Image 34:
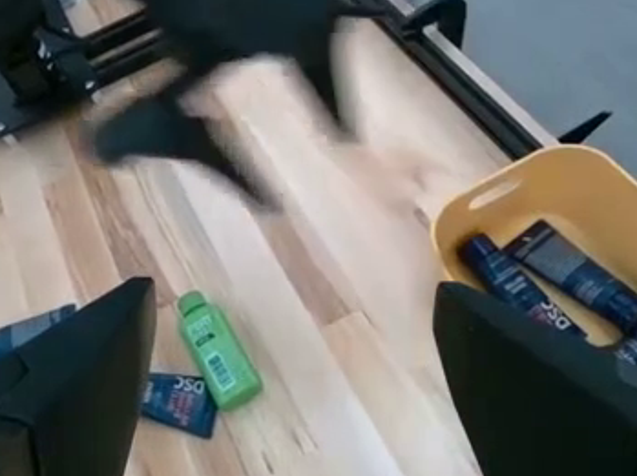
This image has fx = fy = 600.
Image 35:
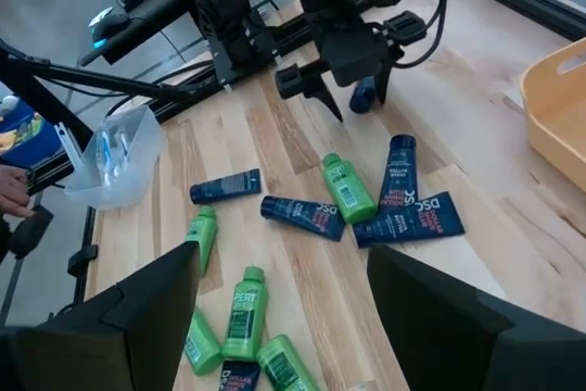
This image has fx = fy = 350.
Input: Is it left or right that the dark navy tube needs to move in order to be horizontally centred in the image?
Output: left
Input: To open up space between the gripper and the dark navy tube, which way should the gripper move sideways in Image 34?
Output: right
